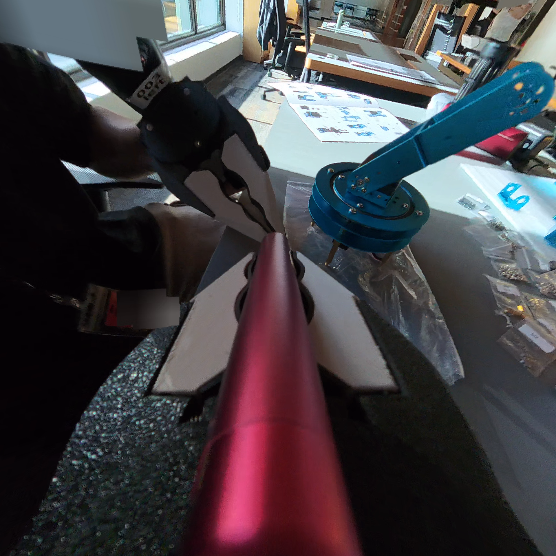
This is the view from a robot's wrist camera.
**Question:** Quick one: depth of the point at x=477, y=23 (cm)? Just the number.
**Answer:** 285.4

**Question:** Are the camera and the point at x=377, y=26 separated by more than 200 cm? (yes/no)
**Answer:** Yes

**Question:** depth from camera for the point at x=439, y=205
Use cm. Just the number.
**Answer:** 39.6

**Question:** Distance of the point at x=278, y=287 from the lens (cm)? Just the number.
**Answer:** 8.6

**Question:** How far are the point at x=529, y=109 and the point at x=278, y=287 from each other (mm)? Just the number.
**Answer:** 187

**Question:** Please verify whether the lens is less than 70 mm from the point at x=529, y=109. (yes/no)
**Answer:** No

